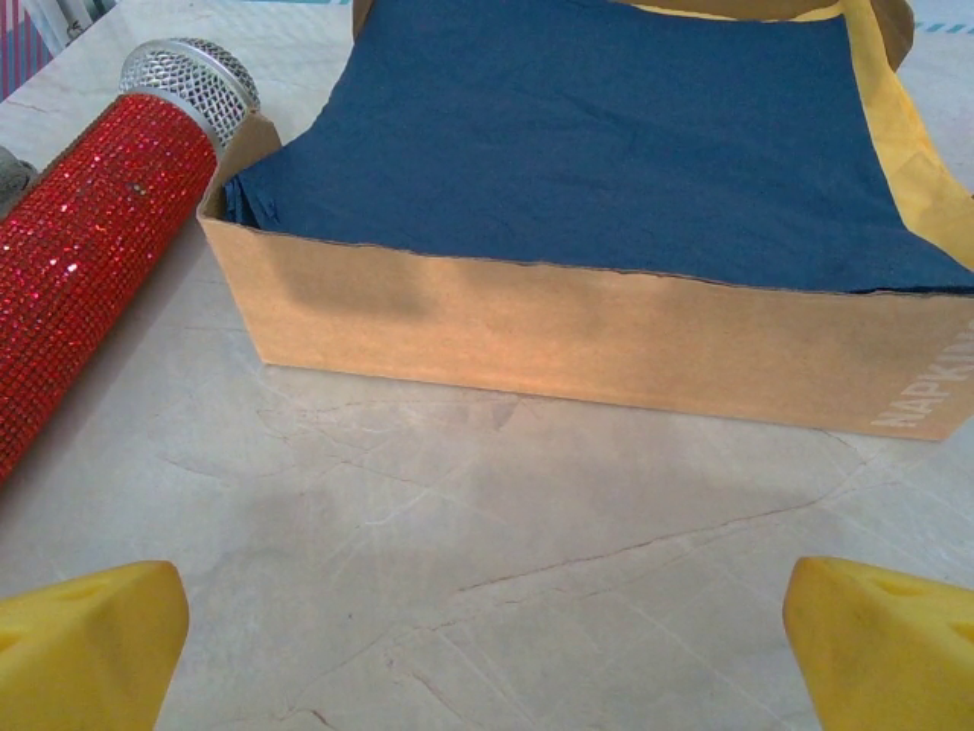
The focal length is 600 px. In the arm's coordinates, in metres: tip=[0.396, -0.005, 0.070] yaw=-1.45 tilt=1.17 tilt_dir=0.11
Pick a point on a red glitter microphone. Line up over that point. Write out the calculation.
Red glitter microphone: pixel (82, 239)
Where the gripper would land: (476, 680)
Error right in the picture ~ -0.114 m
Error up in the picture ~ 0.106 m
Picture right, in the arm's axes = (cos(yaw), sin(yaw)) = (cos(-1.45), sin(-1.45)) = (0.121, -0.993)
Picture up, in the arm's axes = (-sin(yaw), cos(yaw)) = (0.993, 0.121)
Move = error right * picture right + error up * picture up = -0.114 * (0.121, -0.993) + 0.106 * (0.993, 0.121) = (0.091, 0.126) m
Goal = tip + move = (0.396, -0.005) + (0.091, 0.126) = (0.487, 0.121) m
Distance to move = sqrt(0.091**2 + 0.126**2) = 0.155 m
Lined up before the move (within 0.02 m)? 0.155 >= 0.02, so no
